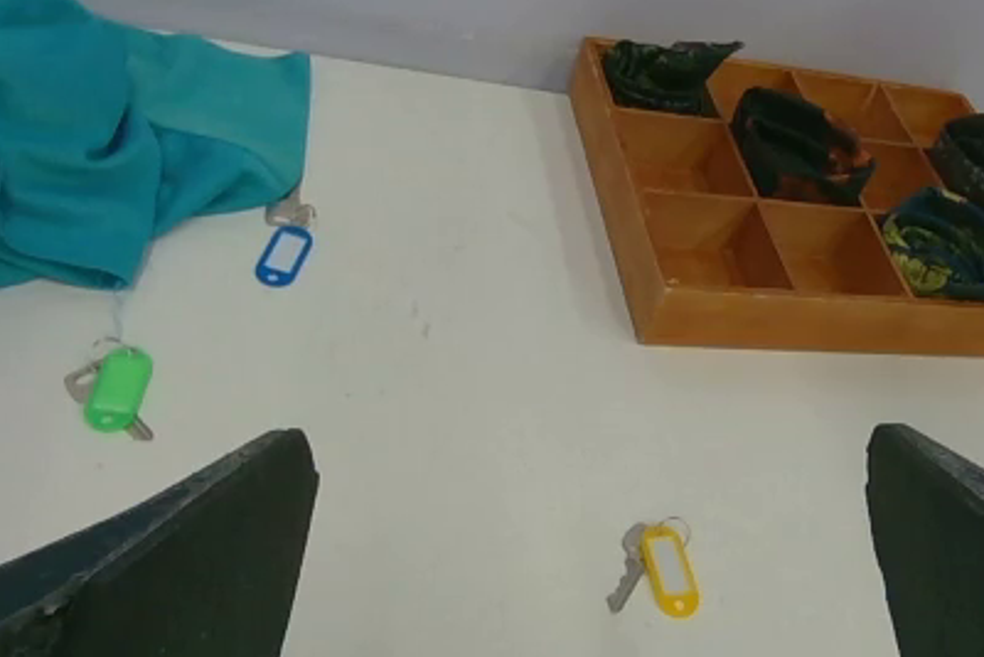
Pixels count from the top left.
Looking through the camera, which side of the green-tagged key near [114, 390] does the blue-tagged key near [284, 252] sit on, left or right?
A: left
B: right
B: right
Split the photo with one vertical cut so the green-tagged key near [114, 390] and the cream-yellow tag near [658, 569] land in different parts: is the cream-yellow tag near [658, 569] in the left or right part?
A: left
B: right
B: right
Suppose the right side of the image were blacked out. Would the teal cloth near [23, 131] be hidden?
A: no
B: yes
A: no
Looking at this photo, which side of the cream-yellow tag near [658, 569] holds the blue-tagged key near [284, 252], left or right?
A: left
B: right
A: left
